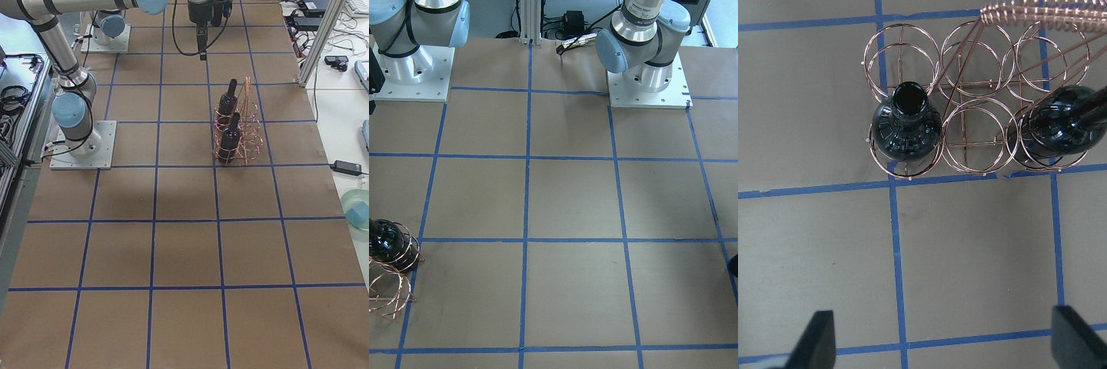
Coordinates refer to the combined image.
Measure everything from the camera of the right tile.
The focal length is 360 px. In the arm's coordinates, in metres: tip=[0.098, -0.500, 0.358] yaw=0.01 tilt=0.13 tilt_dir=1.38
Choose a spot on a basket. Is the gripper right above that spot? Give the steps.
Basket: at (974, 147)
Going straight down, the gripper lands at: (917, 233)
Error right in the image ≈ 0.085 m
Error up in the image ≈ 0.125 m
Image right, in the arm's axes = (cos(yaw), sin(yaw)) = (cos(0.01), sin(0.01)) = (1.000, 0.010)
Image up, in the arm's axes = (-sin(yaw), cos(yaw)) = (-0.010, 1.000)
Move = error right * image right + error up * image up = 0.085 * (1.000, 0.010) + 0.125 * (-0.010, 1.000) = (0.084, 0.126) m
New position = tip + move = (0.098, -0.500) + (0.084, 0.126) = (0.182, -0.374) m
Distance to move = sqrt(0.084^2 + 0.126^2) = 0.151 m
Lined up (within 0.02 m)? 0.151 >= 0.02, so no
